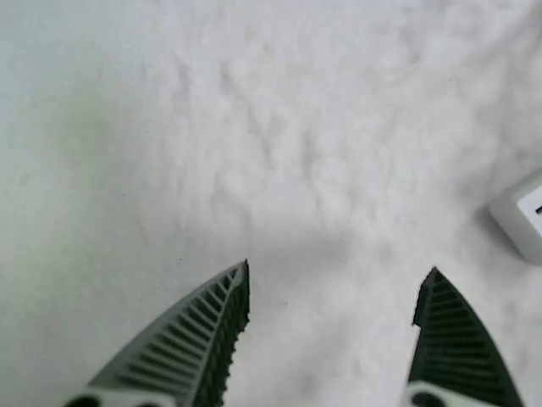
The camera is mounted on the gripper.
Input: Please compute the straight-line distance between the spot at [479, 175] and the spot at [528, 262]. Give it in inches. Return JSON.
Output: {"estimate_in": 1.3}
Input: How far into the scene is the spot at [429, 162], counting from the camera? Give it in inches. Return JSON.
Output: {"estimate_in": 5.5}
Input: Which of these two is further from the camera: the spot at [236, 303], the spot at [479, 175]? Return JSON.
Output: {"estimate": "spot at [479, 175]"}
